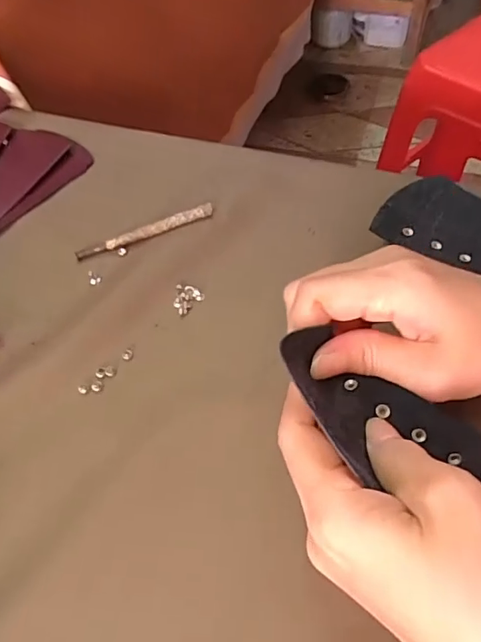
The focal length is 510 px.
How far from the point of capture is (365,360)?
22.2 cm

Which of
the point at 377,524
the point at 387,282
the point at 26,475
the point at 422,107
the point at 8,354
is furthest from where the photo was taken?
the point at 422,107

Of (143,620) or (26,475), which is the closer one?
(143,620)

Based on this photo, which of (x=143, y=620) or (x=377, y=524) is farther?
(x=143, y=620)

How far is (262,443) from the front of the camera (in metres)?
0.25

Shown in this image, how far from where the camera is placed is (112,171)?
381 mm

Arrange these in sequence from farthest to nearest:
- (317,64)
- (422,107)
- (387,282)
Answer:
(317,64)
(422,107)
(387,282)

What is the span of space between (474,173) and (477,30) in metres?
0.48

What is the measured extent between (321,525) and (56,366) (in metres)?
0.18

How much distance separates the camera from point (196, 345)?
0.958 ft

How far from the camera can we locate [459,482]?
166mm

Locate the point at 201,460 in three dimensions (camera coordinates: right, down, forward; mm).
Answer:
(-19, 69, 250)

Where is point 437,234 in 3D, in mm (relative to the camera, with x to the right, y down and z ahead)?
(119, -52, 306)

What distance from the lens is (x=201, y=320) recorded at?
301 mm

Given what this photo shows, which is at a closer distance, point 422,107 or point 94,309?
point 94,309

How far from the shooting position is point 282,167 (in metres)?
0.37

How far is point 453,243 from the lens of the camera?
30.1 cm

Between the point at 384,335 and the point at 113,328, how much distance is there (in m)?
0.16

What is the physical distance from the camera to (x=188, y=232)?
1.110 feet

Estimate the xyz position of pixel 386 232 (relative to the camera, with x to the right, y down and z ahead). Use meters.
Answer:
(0.088, -0.053, 0.307)

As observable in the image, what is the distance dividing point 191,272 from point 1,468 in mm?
152

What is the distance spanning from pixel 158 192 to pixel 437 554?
291 mm

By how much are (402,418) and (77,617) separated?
0.522ft
